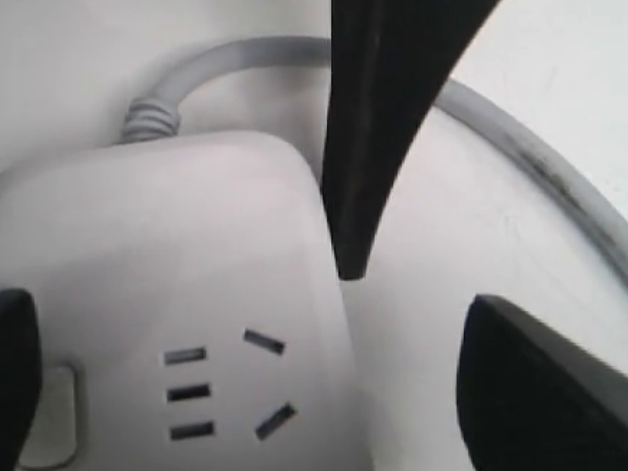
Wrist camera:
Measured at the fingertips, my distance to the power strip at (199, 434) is 12 millimetres.
